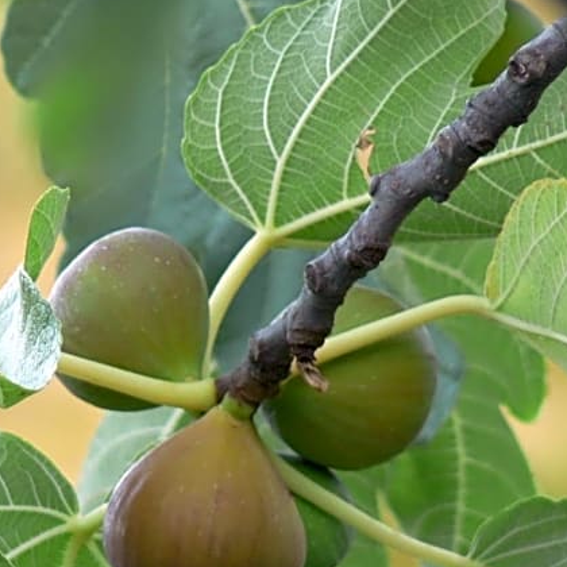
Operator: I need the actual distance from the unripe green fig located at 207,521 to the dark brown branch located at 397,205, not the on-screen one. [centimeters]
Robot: 8.4 centimeters
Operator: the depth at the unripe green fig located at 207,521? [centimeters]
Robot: 54.4 centimeters
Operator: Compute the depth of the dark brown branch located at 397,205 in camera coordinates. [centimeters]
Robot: 51.3 centimeters
